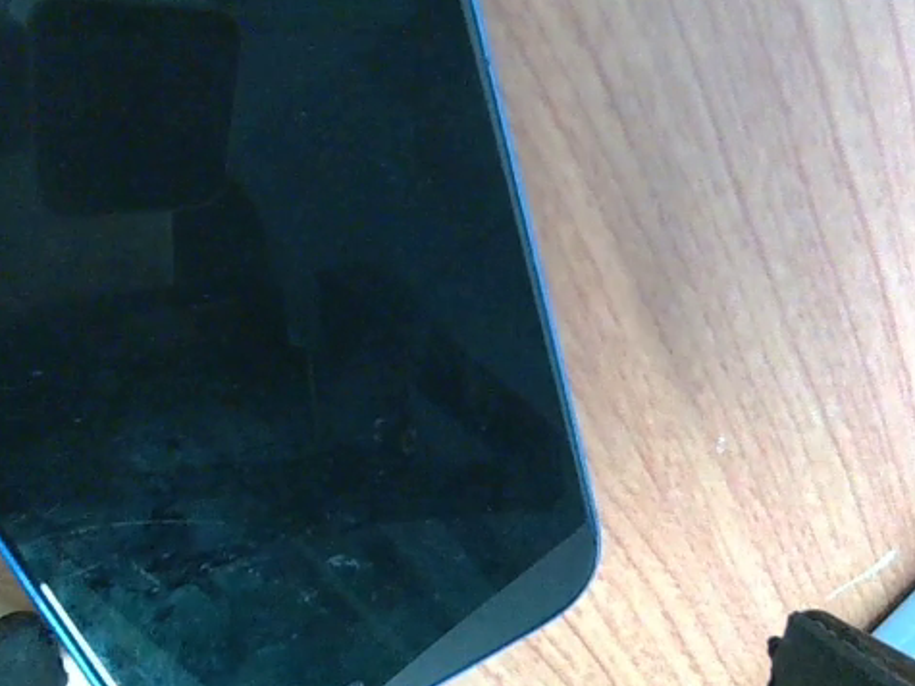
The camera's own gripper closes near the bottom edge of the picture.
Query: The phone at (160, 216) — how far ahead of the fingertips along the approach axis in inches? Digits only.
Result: 0.4
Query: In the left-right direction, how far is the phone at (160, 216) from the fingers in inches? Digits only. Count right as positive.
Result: -1.1
